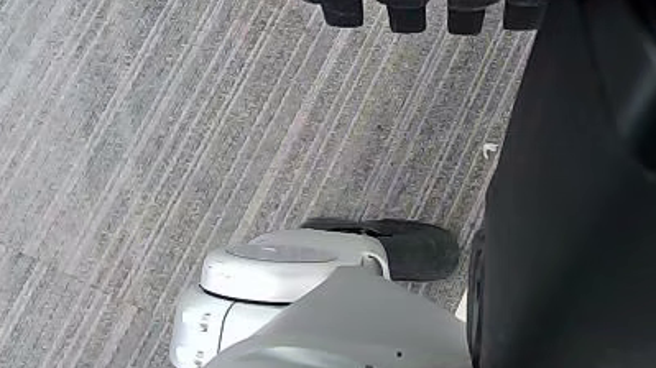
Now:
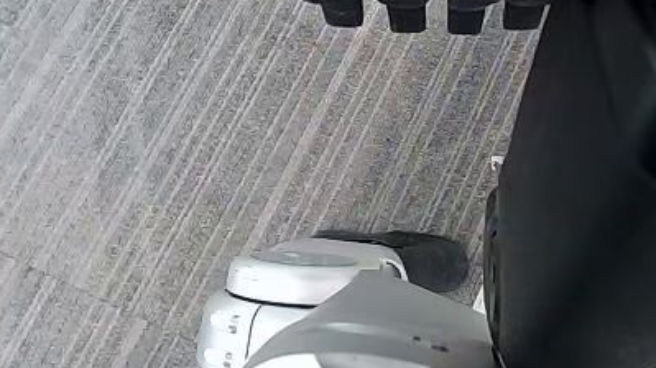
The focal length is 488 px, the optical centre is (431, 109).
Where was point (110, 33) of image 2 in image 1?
[97, 18]
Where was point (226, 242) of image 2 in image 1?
[215, 229]
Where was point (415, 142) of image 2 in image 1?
[406, 129]
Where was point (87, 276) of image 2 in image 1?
[78, 263]
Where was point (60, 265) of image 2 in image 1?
[50, 251]
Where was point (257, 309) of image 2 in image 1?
[229, 307]
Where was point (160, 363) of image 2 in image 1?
[150, 349]
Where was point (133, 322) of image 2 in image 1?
[124, 308]
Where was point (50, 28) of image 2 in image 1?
[36, 13]
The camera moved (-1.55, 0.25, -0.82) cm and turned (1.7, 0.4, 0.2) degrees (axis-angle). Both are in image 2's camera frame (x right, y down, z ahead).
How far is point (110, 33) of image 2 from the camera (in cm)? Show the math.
Same point in image 1: (97, 18)
Lens distortion: small
Without the rotation = (97, 18) rotated by (-1.7, -0.4, -0.2) degrees = (93, 34)
Shift in x = 93 - 110 = -17 px
Pixels from centre = 93 - 431 = -338 px
Depth = (focal length * move right - pixels from centre * move ahead) / shift = (488 * (-1.55) - (-338) * (-0.82)) / (-17) = (-756.4 - 277.16) / (-17) = -1033.56 / (-17) = 60.8 cm
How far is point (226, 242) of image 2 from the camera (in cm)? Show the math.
Same point in image 1: (215, 229)
Lens distortion: small
Without the rotation = (215, 229) rotated by (-1.7, -0.4, -0.2) degrees = (210, 246)
Shift in x = 210 - 226 = -16 px
Pixels from centre = 210 - 431 = -221 px
Depth = (focal length * move right - pixels from centre * move ahead) / shift = (488 * (-1.55) - (-221) * (-0.82)) / (-16) = (-756.4 - 181.22) / (-16) = -937.62 / (-16) = 58.6 cm
